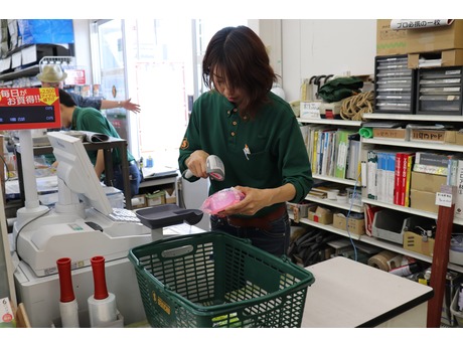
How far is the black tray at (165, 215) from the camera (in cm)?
135.6
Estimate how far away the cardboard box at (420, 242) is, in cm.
262.7
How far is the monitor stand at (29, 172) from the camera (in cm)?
134.2
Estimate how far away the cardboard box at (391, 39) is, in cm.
258.0
